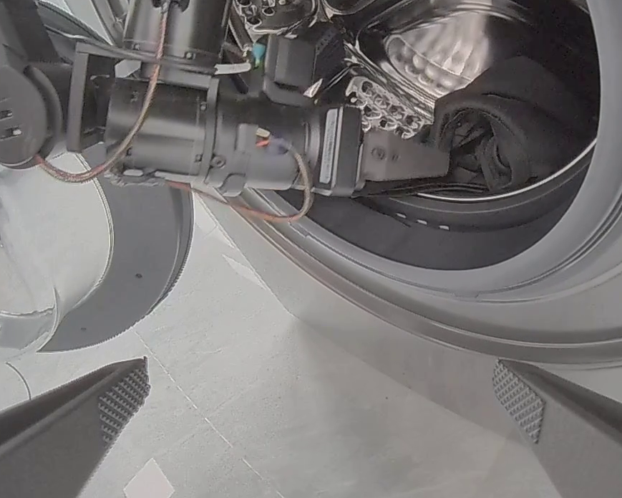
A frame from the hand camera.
**Of the surface at column 401, row 31 and the surface at column 328, row 273, which lies nearer to the camera? Use a full sentence.**
Comparing how far the surface at column 401, row 31 and the surface at column 328, row 273 are from the camera, the nearer is the surface at column 328, row 273.

**Is the surface at column 329, row 354 further away from the camera than the surface at column 441, row 327? (Y/N)**
Y.

**What's the distance from my viewpoint to the surface at column 436, row 41? Use a full sentence.**
The surface at column 436, row 41 is at a depth of 395 millimetres.

